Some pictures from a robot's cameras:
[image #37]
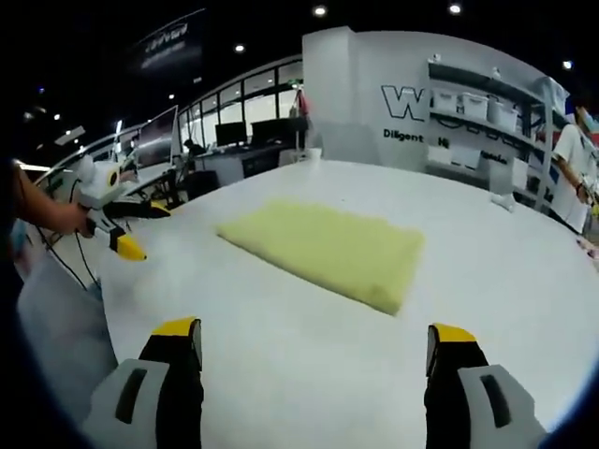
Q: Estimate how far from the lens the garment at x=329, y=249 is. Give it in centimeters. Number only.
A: 32.1
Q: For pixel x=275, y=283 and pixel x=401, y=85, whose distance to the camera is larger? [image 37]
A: pixel x=401, y=85
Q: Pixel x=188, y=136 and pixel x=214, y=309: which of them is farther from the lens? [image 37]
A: pixel x=188, y=136
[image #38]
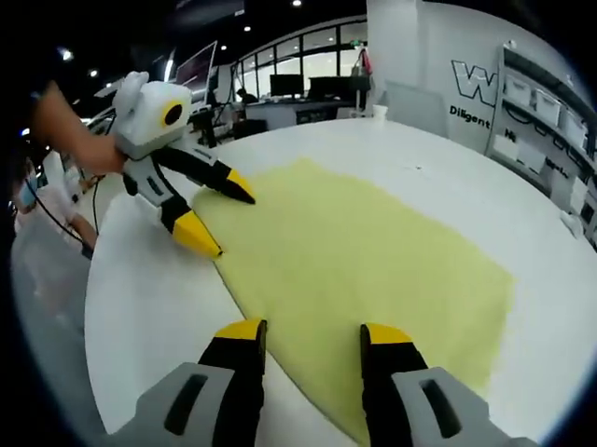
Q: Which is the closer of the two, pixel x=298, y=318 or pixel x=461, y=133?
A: pixel x=298, y=318
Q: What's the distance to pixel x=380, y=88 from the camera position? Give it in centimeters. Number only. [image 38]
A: 187.0
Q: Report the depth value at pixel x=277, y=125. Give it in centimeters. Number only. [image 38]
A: 208.8
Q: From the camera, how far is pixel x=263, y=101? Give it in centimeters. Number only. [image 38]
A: 218.4
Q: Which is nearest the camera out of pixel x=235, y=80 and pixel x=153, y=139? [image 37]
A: pixel x=153, y=139
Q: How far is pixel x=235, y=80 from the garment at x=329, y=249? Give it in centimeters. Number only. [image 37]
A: 496.6
